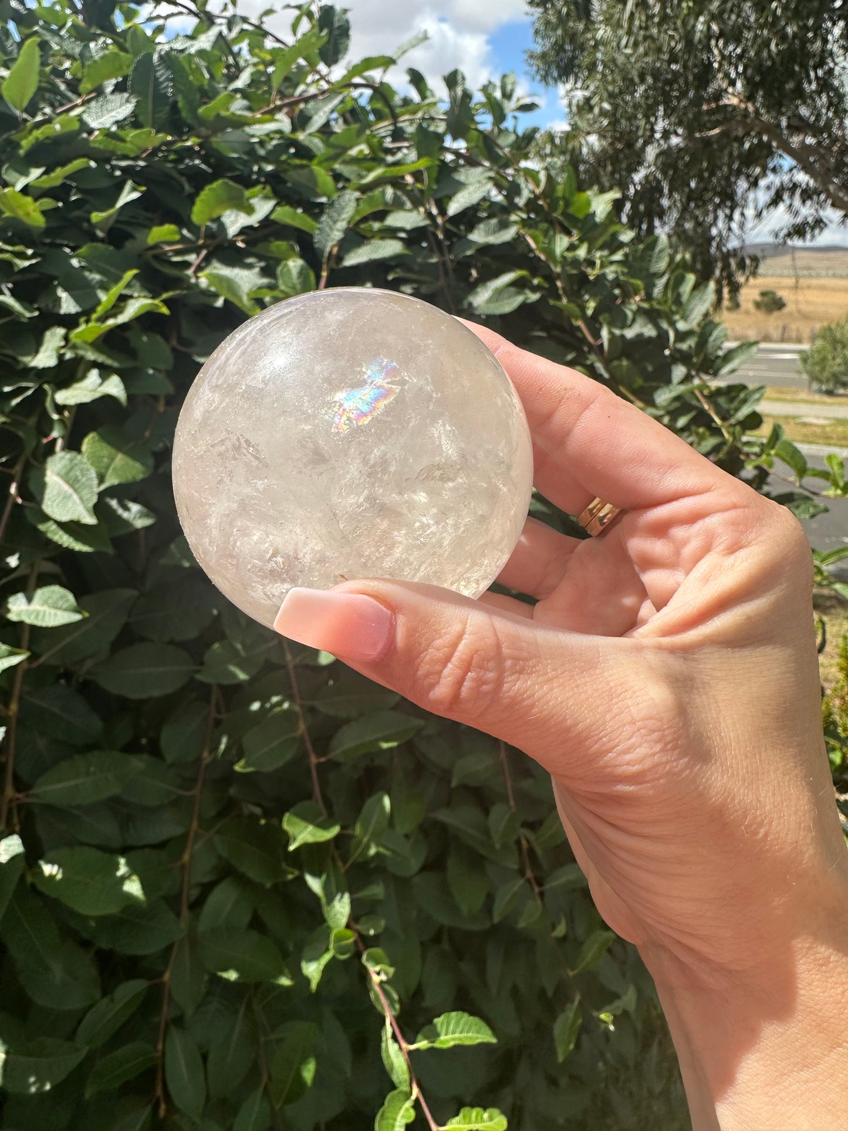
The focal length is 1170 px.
So how far away from us is the crystal ball in this picture, in inches? About 8.7in
What's the depth to pixel (396, 627), in inches? About 8.9in
At what distance from the camera does pixel (342, 330) appear, in inches? About 9.2in
From this vantage point, how far off is pixel (249, 468), in inches? About 8.8in
How far into the scene is pixel (741, 796), counting from the camera, in inches? About 9.6in
Pixel (342, 330) and the crystal ball at (350, 450): distance, in inches? About 1.1in
